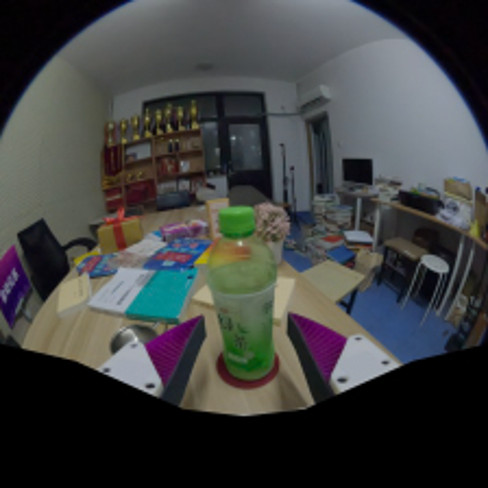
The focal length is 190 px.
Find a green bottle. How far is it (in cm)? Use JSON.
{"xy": [240, 266], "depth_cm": 14.0}
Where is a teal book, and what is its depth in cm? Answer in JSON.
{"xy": [166, 295], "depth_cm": 37.6}
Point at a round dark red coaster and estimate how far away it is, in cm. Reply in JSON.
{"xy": [221, 367], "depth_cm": 22.8}
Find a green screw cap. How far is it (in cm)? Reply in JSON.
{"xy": [232, 221], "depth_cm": 14.0}
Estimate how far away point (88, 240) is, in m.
1.136
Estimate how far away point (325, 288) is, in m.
0.845
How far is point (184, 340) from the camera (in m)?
0.106
